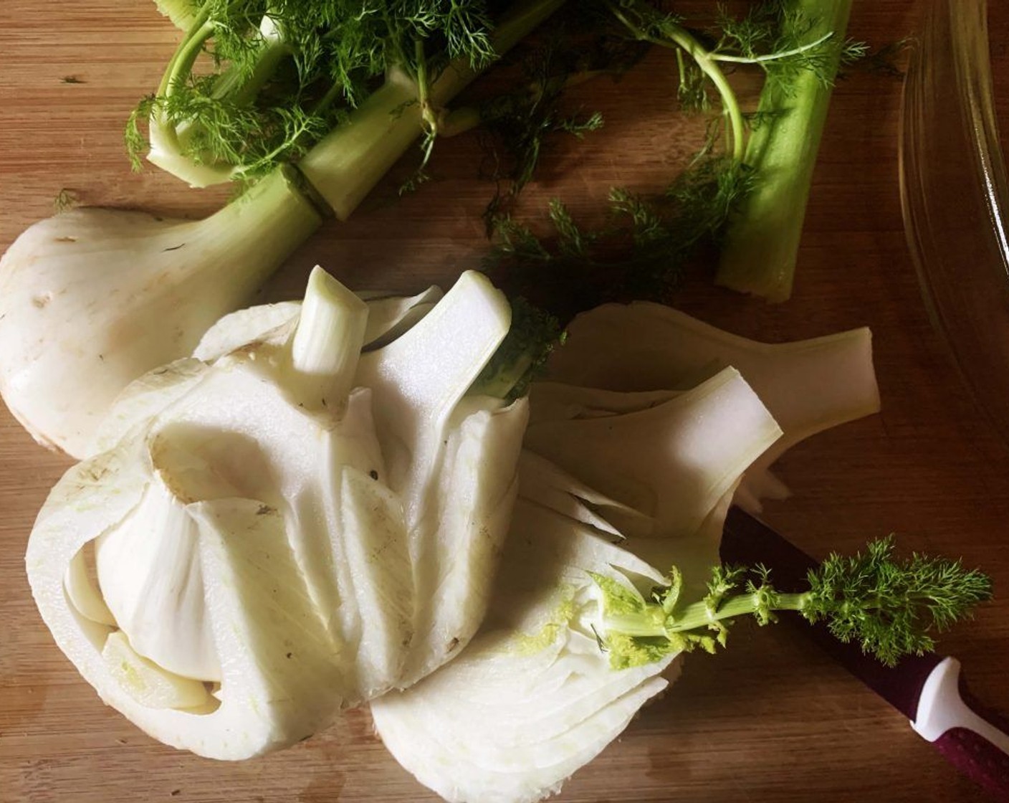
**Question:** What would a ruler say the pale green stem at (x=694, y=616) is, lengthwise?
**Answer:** 5.4 centimeters

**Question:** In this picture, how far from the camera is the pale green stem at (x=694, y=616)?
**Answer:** 33.4 centimeters

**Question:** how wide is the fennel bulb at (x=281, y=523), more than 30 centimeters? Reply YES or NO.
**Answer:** NO

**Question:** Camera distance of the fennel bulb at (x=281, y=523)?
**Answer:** 34.2 centimeters

